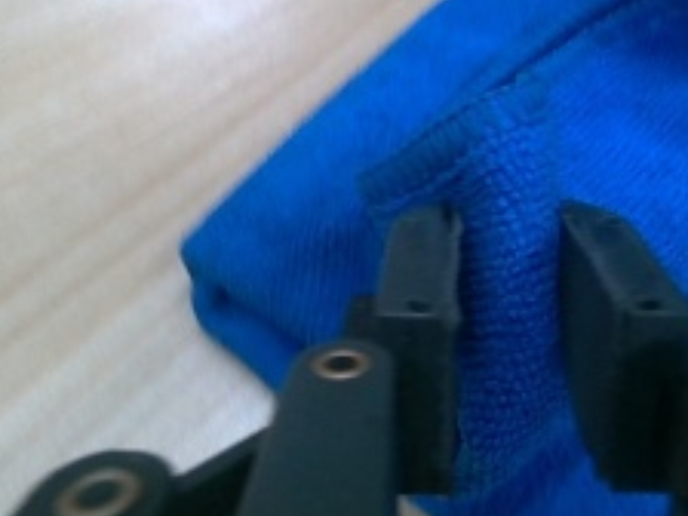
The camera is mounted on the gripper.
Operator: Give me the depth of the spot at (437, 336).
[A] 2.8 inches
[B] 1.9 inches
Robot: A
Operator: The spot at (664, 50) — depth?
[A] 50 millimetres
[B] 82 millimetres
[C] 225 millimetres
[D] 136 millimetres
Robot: D
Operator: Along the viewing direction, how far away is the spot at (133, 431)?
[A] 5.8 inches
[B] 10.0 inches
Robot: A
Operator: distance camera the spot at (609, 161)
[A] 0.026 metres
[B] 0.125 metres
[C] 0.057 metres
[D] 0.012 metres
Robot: B
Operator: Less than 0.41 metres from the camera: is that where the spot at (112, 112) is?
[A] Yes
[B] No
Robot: A
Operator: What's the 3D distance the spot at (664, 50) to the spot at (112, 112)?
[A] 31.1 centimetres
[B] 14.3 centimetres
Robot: B
